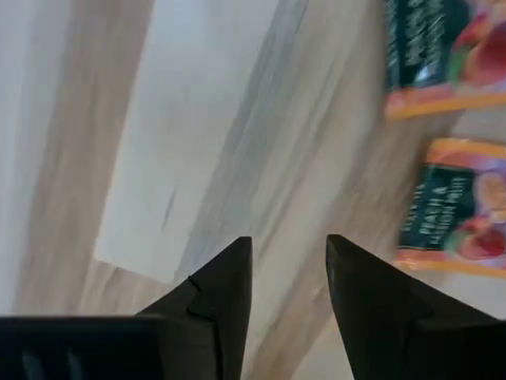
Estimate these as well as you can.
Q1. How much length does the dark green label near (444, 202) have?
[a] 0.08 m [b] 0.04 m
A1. b

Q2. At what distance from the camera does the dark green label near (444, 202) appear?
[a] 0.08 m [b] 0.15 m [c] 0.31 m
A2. b

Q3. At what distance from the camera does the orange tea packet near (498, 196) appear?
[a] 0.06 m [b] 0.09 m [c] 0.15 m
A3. c

